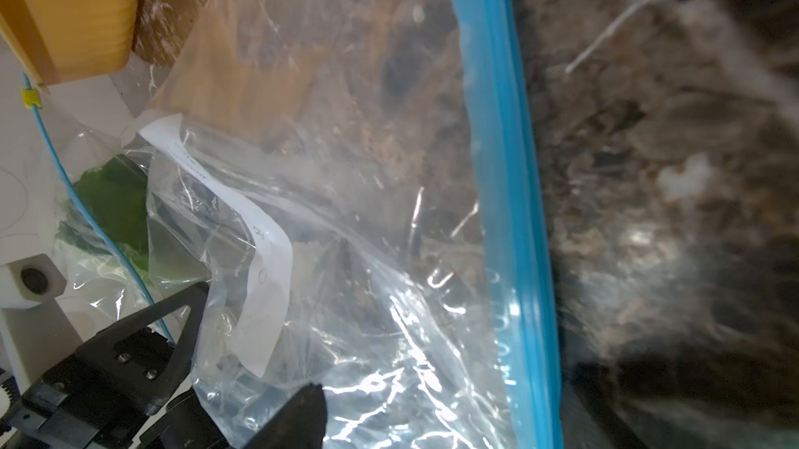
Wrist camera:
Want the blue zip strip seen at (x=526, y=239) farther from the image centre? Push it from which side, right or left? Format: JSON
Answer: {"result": "left"}
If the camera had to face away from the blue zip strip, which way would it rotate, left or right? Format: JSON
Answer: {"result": "left"}
